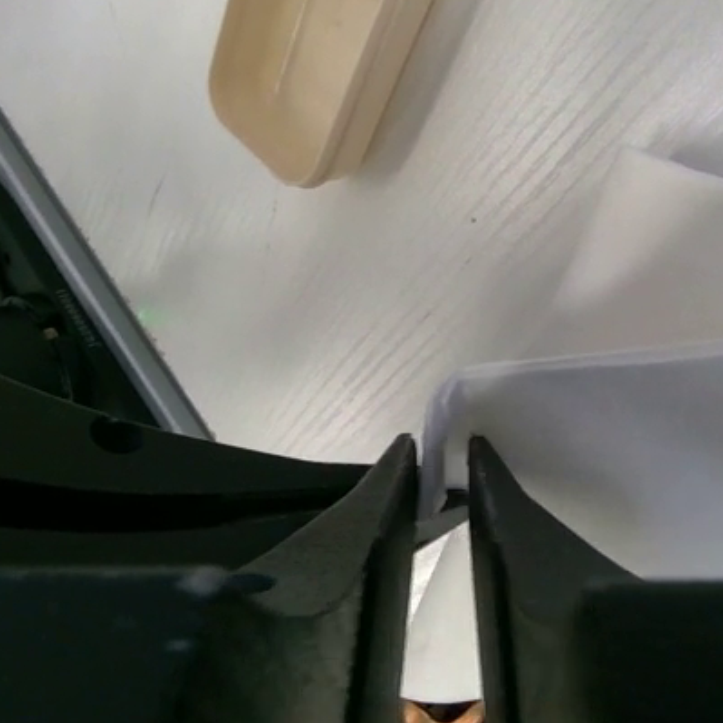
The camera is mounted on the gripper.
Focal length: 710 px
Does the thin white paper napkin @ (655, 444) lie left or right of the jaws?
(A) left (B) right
(B)
